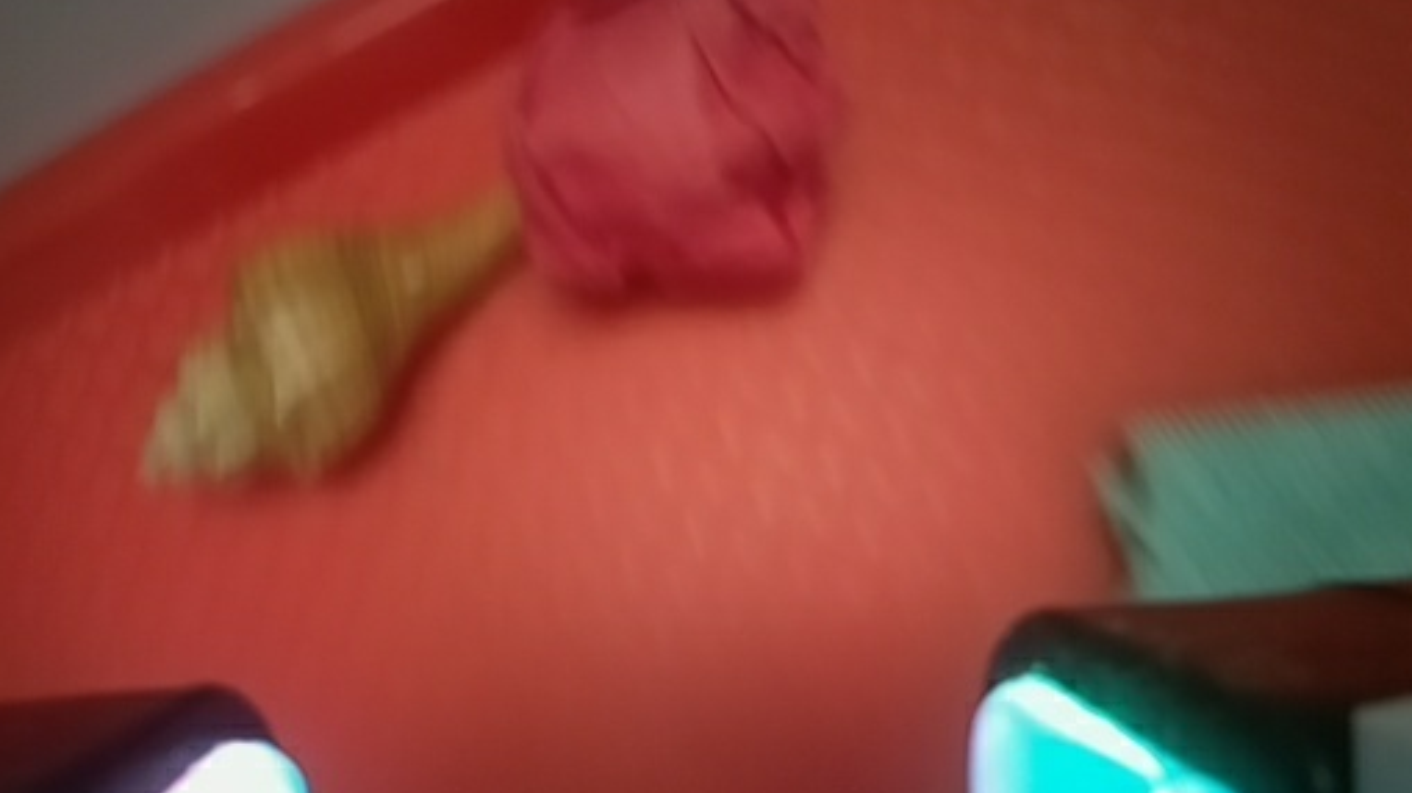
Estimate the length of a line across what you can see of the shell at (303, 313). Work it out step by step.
Real size ≈ 3.0 cm
Edges: (242, 264), (400, 391)
Apparent size = √((400 - 242)² + (391 - 264)²) = 203 px
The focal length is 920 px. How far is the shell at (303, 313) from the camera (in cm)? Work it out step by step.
Distance from the camera = focal length × real size / apparent size = 920 × 3.0 / 203 = 13.6 cm
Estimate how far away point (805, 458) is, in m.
0.142
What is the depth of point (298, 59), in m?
0.156
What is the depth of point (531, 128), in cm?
12.4
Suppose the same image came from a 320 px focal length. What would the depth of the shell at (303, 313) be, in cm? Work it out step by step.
Distance from the camera = focal length × real size / apparent size = 320 × 3.0 / 203 = 4.7 cm
